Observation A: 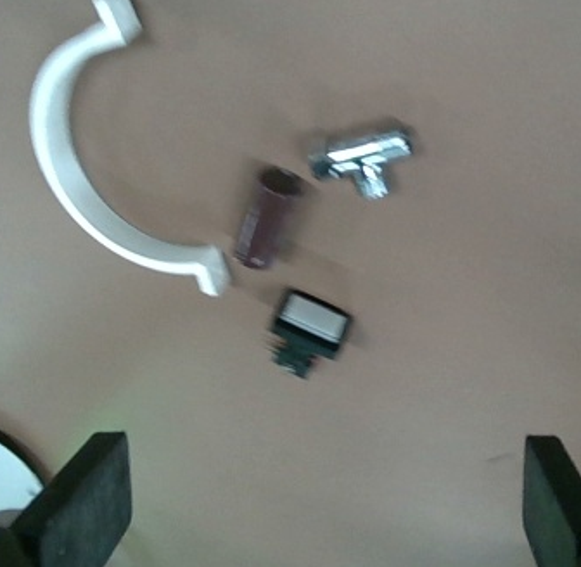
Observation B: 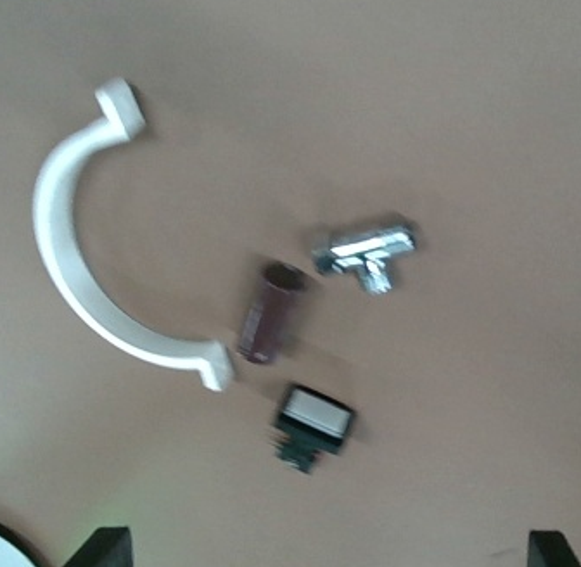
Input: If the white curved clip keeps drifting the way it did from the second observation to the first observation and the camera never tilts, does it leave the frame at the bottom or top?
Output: top
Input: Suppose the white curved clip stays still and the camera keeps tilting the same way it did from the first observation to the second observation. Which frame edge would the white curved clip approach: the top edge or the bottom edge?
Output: the bottom edge
